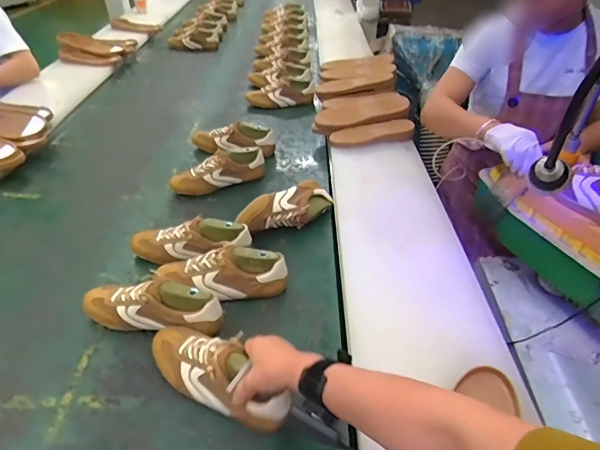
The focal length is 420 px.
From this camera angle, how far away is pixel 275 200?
3.069 ft

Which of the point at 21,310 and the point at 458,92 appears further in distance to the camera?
the point at 458,92

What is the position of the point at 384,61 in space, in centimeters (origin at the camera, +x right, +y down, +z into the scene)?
(31.0, -59.9, 152.6)

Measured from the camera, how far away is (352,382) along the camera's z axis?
0.452 metres

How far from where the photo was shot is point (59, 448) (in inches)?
22.50

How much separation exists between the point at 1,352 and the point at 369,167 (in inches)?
33.49

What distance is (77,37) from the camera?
5.904 ft

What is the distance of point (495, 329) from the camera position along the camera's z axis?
2.245 feet

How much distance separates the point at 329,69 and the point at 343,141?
1.846ft

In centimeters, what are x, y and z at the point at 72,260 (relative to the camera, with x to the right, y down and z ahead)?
(-47.1, 7.4, 86.4)

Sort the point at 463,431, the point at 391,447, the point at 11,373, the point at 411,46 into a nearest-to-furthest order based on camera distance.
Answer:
the point at 463,431 < the point at 391,447 < the point at 11,373 < the point at 411,46

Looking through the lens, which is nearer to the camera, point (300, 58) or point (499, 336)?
point (499, 336)

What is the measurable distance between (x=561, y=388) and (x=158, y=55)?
6.758 ft

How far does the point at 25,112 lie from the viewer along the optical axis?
48.52 inches

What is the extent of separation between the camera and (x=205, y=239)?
0.825 metres

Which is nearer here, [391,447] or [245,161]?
[391,447]

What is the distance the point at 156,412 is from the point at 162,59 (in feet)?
5.927

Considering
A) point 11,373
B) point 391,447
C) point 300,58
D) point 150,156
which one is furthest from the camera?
point 300,58

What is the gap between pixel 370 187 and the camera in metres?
1.008

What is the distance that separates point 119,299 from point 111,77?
1374mm

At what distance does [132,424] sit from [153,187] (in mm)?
650

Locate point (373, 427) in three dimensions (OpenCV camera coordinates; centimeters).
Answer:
(7.5, 20.7, 42.5)

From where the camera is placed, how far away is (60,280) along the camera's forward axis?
0.817 meters
